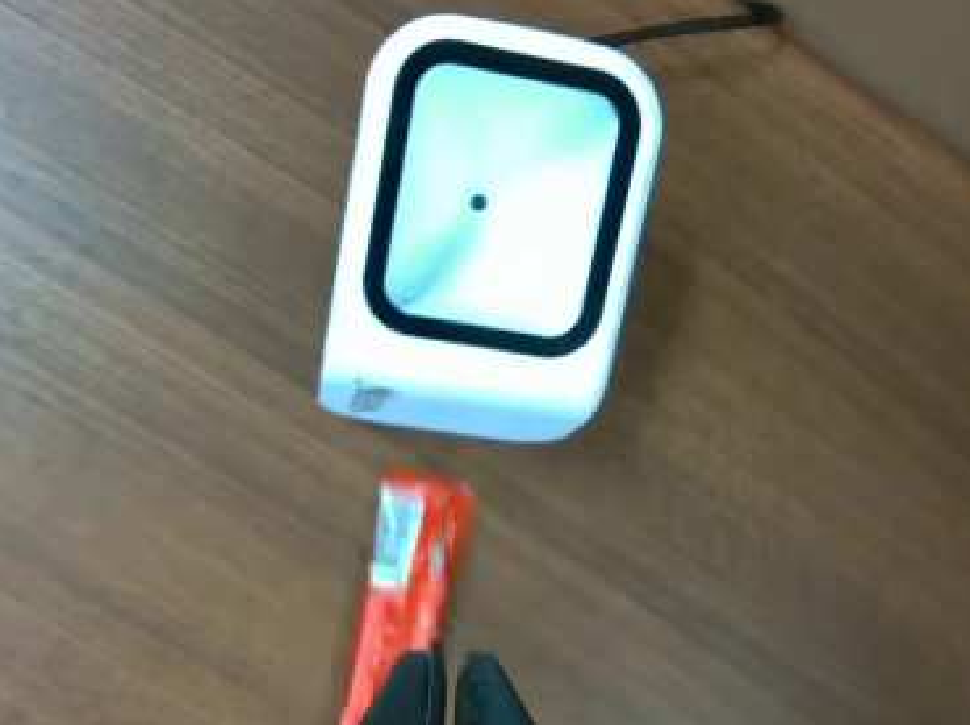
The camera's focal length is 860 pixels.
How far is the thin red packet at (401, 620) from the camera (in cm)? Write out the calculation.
Real span ≈ 2.8 cm
Opposite edges: (364, 614), (442, 628)
Span in the image = √((442 - 364)² + (628 - 614)²) = 79 px
Depth = focal length · real span / span in the image = 860 · 2.8 / 79 = 30.5 cm
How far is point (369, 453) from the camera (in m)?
0.313
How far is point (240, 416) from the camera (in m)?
0.308
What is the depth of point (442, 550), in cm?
30.8
